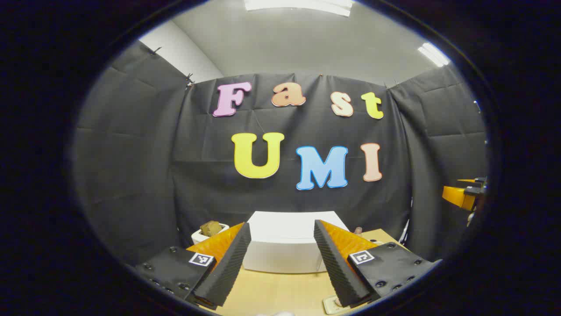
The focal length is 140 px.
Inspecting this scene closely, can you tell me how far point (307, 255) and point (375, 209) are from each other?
0.748 metres

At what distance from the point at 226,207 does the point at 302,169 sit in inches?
22.81

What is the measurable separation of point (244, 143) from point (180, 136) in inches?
20.13

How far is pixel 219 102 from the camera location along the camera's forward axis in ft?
3.119

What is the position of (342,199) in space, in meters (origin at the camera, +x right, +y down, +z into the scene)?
(0.426, 0.307, 0.859)

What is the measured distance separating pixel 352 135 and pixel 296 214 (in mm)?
739

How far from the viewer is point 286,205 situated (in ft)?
2.820

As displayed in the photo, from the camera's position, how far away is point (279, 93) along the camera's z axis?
3.188ft

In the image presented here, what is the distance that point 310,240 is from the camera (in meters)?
0.425

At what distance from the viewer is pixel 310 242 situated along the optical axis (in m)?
0.423

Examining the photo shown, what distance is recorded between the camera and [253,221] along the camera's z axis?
0.585m

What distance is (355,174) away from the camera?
883 mm

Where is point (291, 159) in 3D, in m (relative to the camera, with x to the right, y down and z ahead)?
(0.074, 0.000, 0.902)

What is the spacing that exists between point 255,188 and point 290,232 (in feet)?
1.483

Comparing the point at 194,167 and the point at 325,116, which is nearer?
the point at 194,167

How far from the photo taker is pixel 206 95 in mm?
947

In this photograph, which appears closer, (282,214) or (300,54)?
(282,214)

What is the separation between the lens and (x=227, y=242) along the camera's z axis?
0.318 feet

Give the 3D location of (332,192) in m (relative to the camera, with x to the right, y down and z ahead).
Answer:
(0.353, 0.247, 0.871)

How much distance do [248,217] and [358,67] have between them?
108.66 inches

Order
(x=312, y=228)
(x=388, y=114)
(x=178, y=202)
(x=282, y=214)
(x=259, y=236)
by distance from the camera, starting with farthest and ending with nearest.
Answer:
(x=388, y=114)
(x=178, y=202)
(x=282, y=214)
(x=312, y=228)
(x=259, y=236)

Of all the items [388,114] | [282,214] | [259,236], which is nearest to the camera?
[259,236]

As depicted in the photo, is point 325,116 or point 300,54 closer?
point 325,116
